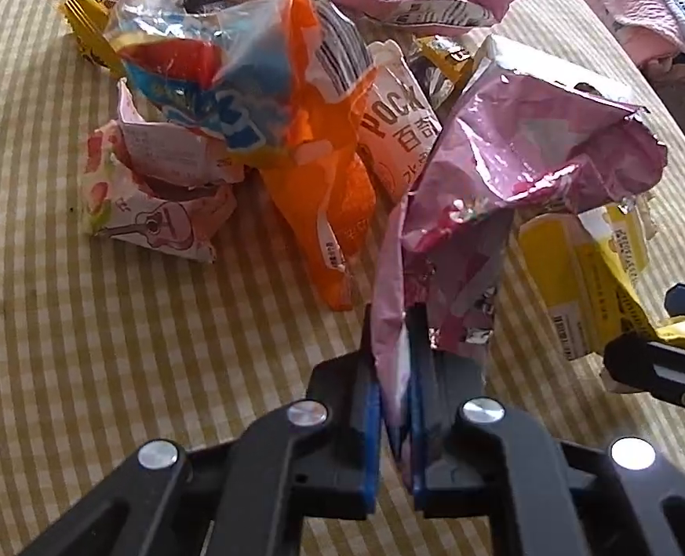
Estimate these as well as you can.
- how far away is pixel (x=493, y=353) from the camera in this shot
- approx. 7.9 inches
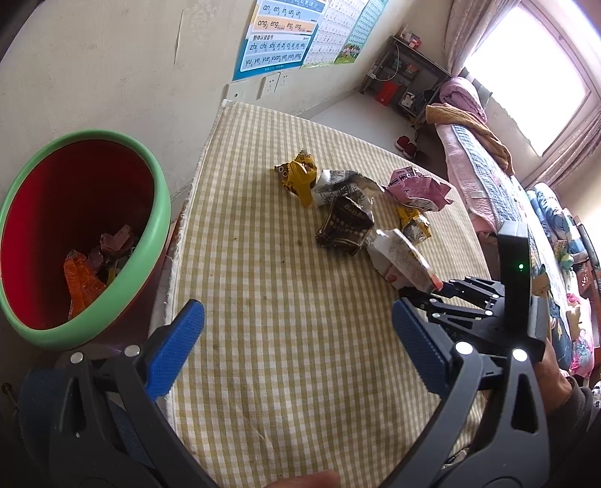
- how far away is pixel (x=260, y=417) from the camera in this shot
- approx. 5.4 inches
